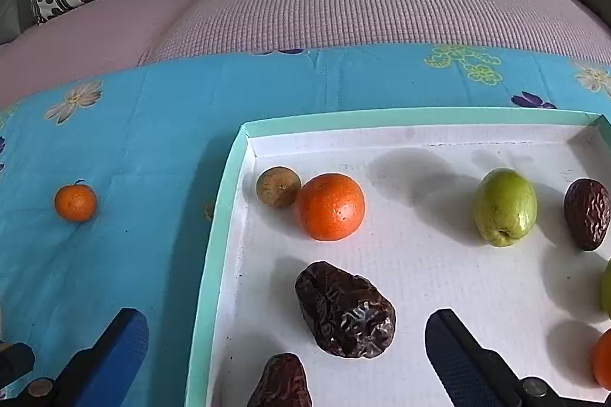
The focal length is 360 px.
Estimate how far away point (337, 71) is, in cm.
30.7
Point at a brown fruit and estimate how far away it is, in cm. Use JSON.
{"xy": [586, 208], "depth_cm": 15.6}
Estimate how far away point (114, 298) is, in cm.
20.7
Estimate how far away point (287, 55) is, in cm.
33.9
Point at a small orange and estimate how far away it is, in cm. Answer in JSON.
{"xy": [330, 202], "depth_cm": 18.3}
